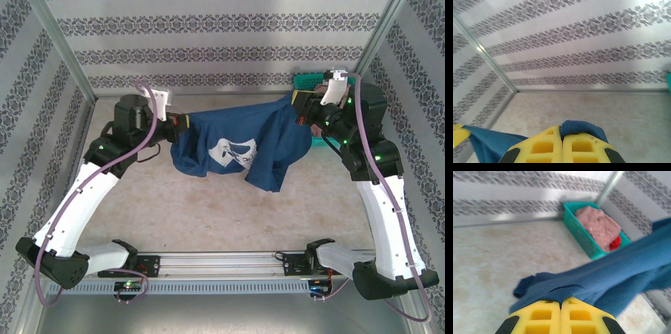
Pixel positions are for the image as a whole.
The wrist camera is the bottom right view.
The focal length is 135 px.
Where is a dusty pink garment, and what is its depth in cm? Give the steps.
Position in the image: (598, 227)
Opposite edges: (585, 207), (613, 240)
Span in the image = sqrt((613 - 585)^2 + (240 - 207)^2) = 43 px
True span: about 24.4 cm
Distance from the camera = focal length * true span / span in the image = 135 * 24.4 / 43 = 76.6 cm
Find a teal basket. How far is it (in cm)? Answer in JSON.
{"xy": [584, 239], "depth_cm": 64.8}
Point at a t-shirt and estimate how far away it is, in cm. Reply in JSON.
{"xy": [613, 276], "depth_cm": 10.7}
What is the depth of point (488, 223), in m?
0.57
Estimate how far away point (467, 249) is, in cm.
46.5
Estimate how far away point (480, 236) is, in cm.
51.5
